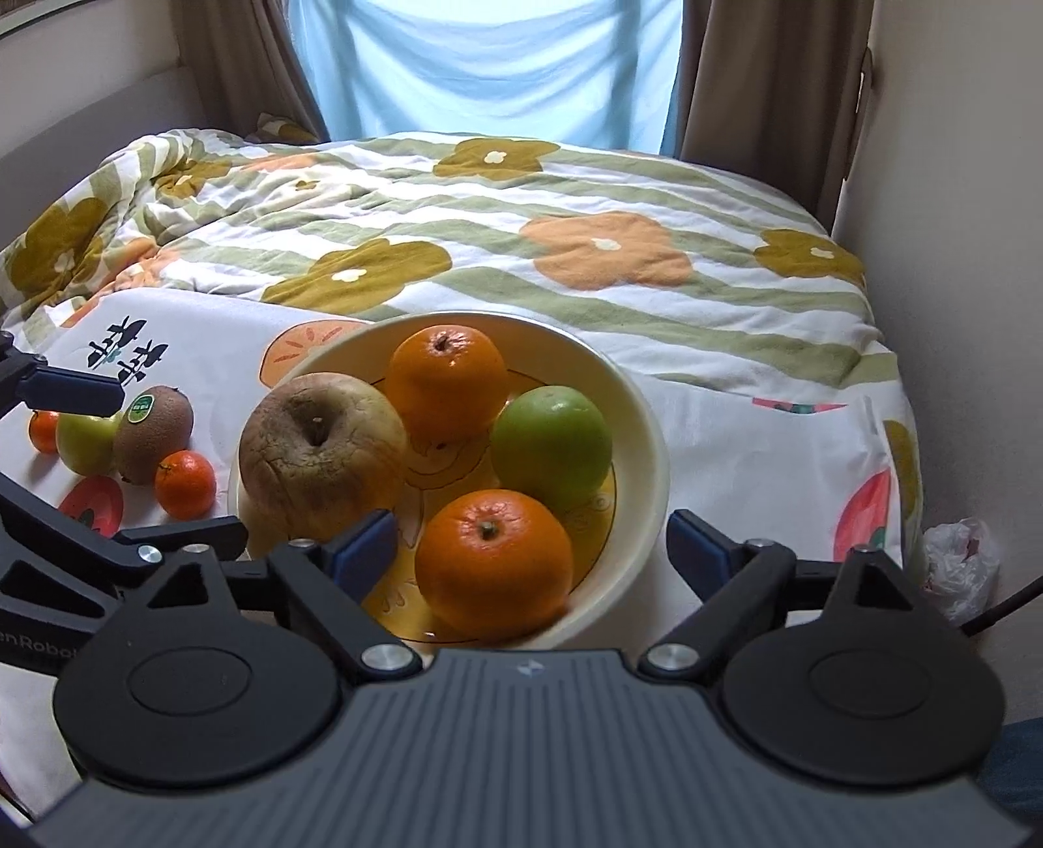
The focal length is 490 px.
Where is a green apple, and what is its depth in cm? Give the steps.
Location: (552, 439)
Edges: (498, 418), (607, 471)
Span in the image = sqrt((607 - 498)^2 + (471 - 418)^2) = 121 px
True span: about 5.2 cm
Distance from the camera = focal length * true span / span in the image = 490 * 5.2 / 121 = 21.1 cm
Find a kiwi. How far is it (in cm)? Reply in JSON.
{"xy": [154, 428], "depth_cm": 21.4}
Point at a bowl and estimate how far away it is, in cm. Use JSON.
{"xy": [613, 531], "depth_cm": 20.4}
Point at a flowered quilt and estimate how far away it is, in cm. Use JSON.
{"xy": [697, 275], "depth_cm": 71.3}
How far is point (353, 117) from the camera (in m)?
1.40
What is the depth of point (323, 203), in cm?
91.1
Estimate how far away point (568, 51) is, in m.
1.16
